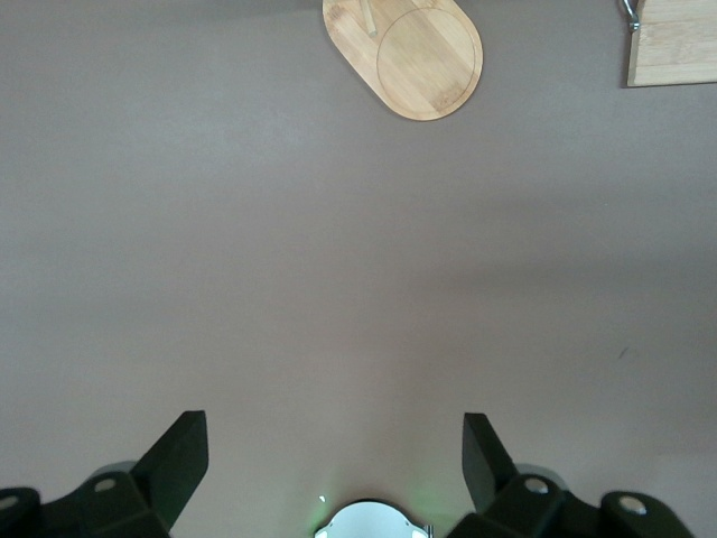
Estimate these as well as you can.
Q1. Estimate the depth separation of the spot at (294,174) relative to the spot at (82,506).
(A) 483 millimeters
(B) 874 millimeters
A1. (A) 483 millimeters

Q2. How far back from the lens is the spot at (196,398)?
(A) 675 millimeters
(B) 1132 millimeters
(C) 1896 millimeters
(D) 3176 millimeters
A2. (A) 675 millimeters

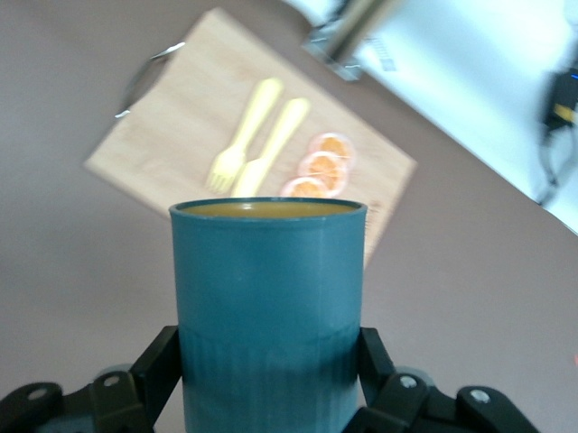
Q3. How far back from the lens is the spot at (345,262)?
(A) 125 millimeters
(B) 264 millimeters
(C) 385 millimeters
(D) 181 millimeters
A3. (A) 125 millimeters

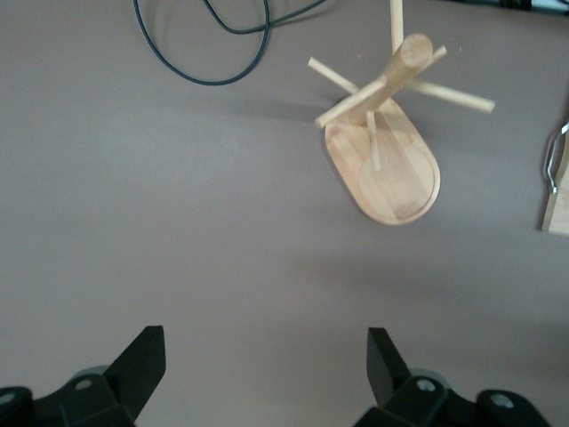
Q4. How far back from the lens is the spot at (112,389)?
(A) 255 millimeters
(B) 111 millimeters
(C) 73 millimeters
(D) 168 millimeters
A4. (B) 111 millimeters

